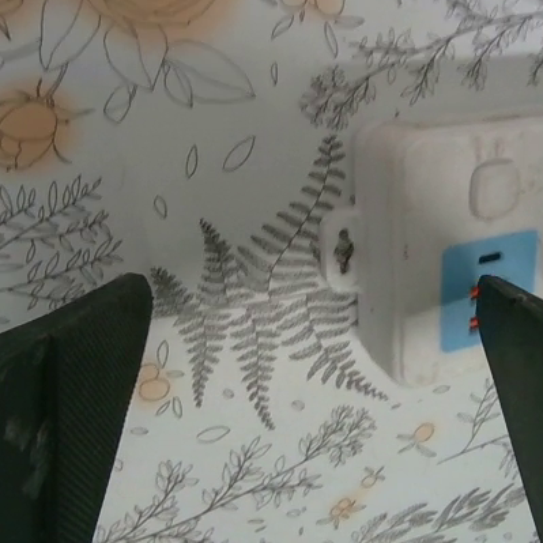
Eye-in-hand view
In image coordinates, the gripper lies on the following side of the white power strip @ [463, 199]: left.
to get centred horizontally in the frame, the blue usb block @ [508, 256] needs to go left.
